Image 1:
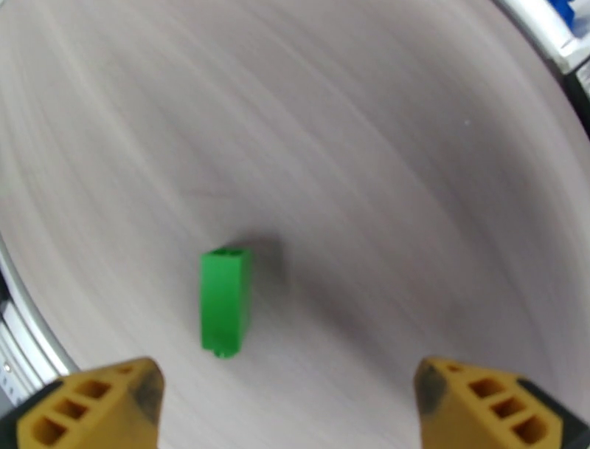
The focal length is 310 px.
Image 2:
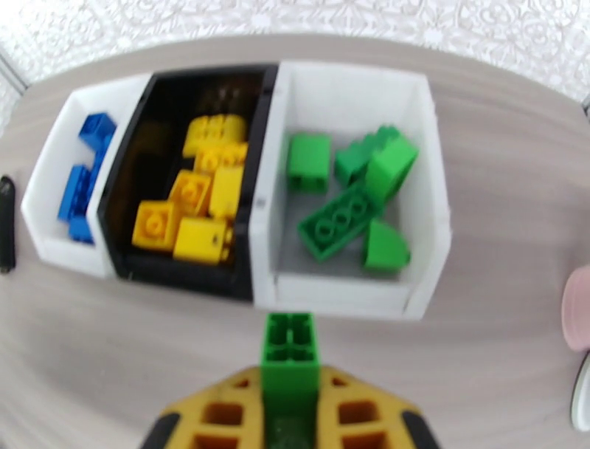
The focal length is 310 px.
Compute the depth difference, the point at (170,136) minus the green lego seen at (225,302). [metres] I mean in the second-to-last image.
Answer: 0.030 metres
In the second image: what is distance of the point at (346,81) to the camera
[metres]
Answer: 0.224 metres
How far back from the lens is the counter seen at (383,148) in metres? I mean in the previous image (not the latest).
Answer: 0.140 metres
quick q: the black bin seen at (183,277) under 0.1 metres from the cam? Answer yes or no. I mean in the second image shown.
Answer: No
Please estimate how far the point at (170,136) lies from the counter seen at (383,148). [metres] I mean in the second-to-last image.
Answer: 0.105 metres
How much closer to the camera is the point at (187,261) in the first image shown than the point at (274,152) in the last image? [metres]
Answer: 0.053 metres
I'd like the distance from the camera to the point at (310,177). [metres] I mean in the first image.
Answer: 0.141 metres
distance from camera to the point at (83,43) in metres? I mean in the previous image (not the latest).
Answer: 0.138 metres
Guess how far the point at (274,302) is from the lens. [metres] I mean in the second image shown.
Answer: 0.207 metres
